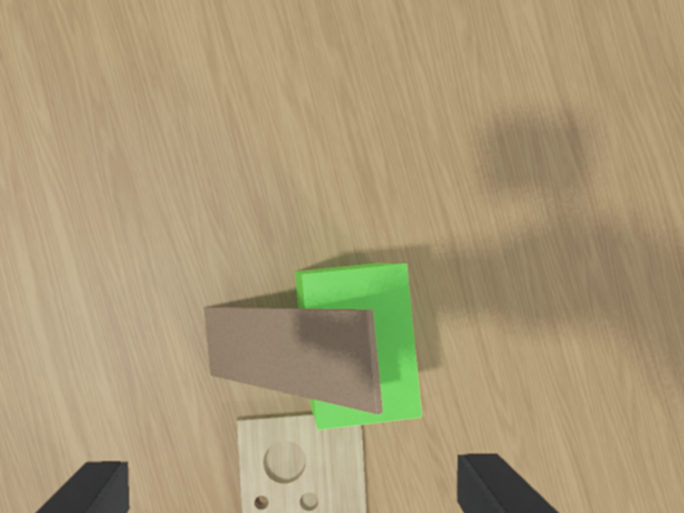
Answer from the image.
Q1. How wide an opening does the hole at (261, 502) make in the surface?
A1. 0.01 m

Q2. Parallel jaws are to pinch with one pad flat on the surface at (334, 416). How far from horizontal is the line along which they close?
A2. 90°

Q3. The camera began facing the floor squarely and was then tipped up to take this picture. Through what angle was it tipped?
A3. 8°

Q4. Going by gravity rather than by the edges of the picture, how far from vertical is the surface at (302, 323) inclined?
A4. 35°

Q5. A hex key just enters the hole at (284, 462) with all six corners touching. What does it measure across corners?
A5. 0.03 m

